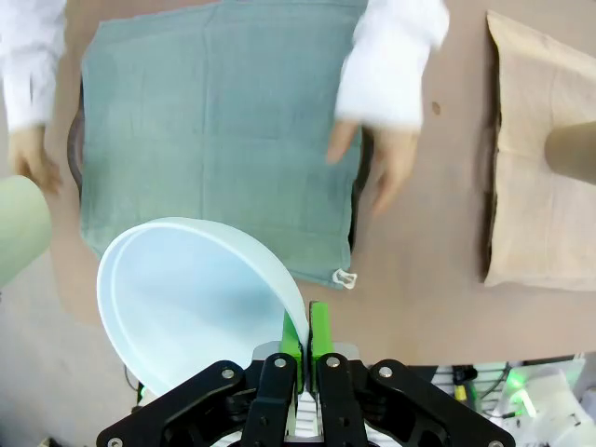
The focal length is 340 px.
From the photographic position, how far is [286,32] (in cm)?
35.3

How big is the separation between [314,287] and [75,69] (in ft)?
1.629

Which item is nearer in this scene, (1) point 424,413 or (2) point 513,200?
(1) point 424,413

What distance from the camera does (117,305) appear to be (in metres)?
0.159

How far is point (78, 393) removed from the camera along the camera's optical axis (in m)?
1.796

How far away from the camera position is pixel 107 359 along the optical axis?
167.0 centimetres

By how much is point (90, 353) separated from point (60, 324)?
0.874 ft

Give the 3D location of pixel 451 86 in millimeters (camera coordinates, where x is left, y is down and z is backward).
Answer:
(-186, -179, -362)

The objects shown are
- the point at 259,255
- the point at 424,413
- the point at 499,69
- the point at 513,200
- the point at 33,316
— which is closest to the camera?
the point at 424,413

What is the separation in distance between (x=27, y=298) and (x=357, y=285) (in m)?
2.219

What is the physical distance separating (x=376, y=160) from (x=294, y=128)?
10.5cm

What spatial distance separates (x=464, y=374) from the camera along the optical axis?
57.2 centimetres

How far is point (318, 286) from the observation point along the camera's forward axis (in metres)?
0.444

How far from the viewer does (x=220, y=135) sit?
0.404 m

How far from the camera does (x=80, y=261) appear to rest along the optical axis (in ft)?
1.581

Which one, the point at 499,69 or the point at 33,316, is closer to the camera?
the point at 499,69

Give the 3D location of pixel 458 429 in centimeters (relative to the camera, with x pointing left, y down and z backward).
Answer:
(-4.3, 5.4, -7.4)

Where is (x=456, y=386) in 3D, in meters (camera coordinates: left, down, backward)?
(-0.316, 0.312, -0.583)

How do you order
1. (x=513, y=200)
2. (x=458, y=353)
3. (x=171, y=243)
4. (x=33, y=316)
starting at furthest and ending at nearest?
(x=33, y=316)
(x=458, y=353)
(x=513, y=200)
(x=171, y=243)

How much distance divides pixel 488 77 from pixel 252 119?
0.305 meters

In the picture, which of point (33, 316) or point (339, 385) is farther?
point (33, 316)

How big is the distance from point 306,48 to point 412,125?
0.160 metres

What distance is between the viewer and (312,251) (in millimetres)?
410
